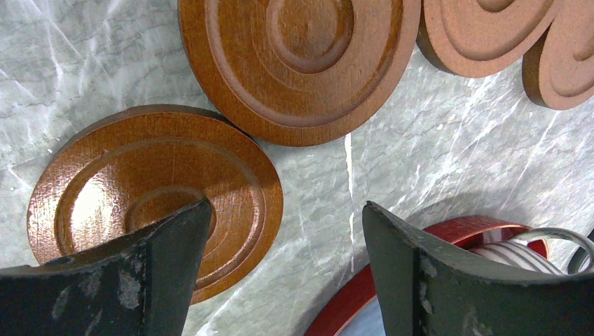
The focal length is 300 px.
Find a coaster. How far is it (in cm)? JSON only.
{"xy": [160, 157], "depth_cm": 12.6}
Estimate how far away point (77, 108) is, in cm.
11.6
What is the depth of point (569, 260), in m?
0.41
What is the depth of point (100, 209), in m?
0.12
